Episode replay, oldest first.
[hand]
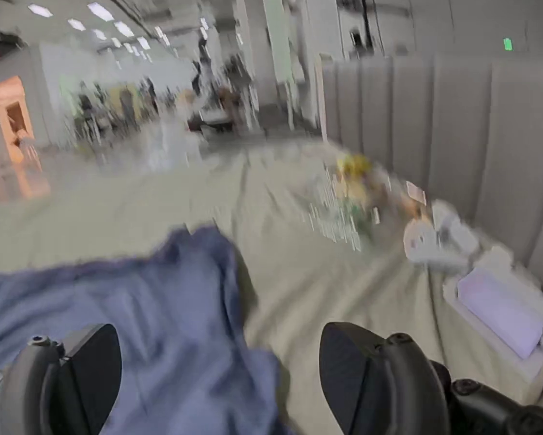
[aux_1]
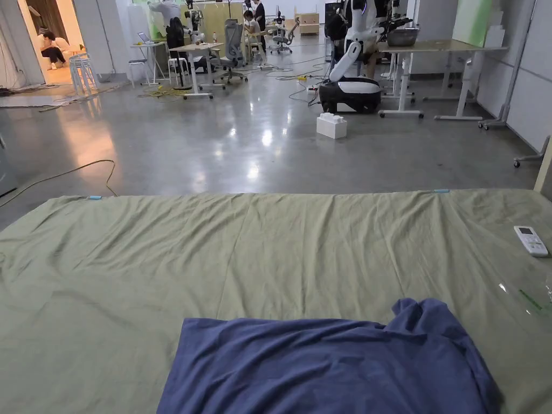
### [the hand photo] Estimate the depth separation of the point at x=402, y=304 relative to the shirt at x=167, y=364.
0.07 m

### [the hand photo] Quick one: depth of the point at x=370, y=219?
0.58 m

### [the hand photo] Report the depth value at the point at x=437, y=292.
0.39 m

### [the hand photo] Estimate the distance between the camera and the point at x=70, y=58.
4.95 m

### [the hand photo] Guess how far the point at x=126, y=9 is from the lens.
5.19 m

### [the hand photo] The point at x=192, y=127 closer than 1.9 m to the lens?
Nope

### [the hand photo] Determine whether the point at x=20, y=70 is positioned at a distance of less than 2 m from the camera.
Nope

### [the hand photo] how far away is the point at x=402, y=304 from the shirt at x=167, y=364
0.34 m

